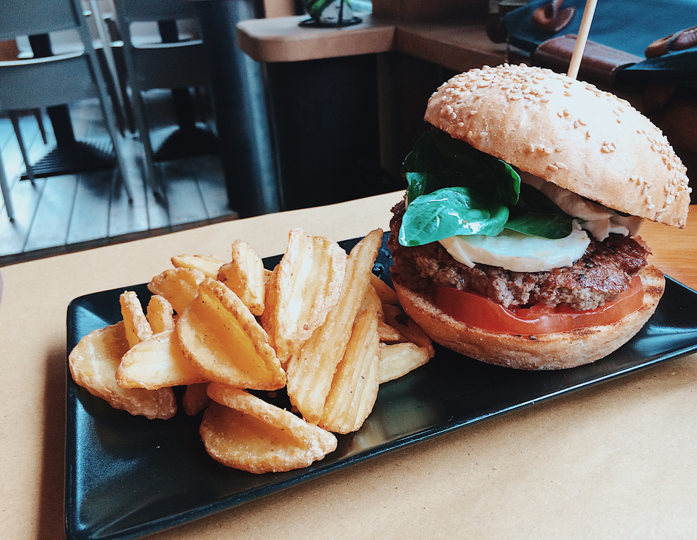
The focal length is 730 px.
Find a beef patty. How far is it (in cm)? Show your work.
Position in the image: (525, 287)
Edges: (394, 266), (634, 274)
Apparent size = √((634 − 394)² + (274 − 266)²) = 240 px
True size ≈ 10.4 cm
Distance from the camera = focal length × true size / apparent size = 730 × 10.4 / 240 = 31.6 cm
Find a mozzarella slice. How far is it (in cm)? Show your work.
Position in the image: (518, 249)
Edges: (443, 246), (587, 246)
Apparent size = 587 − 443 = 144 px
True size ≈ 6.1 cm
Distance from the camera = focal length × true size / apparent size = 730 × 6.1 / 144 = 30.9 cm
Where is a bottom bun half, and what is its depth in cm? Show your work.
Position in the image: (536, 344)
Edges: (426, 332), (647, 319)
Apparent size = √((647 − 426)² + (332 − 319)²) = 221 px
True size ≈ 9.5 cm
Distance from the camera = focal length × true size / apparent size = 730 × 9.5 / 221 = 31.4 cm
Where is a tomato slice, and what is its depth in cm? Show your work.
Position in the image: (536, 313)
Edges: (443, 310), (640, 306)
Apparent size = √((640 − 443)² + (310 − 306)²) = 197 px
True size ≈ 8.5 cm
Distance from the camera = focal length × true size / apparent size = 730 × 8.5 / 197 = 31.5 cm
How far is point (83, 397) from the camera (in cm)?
29.9
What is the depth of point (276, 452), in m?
0.262
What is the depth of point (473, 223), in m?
0.302
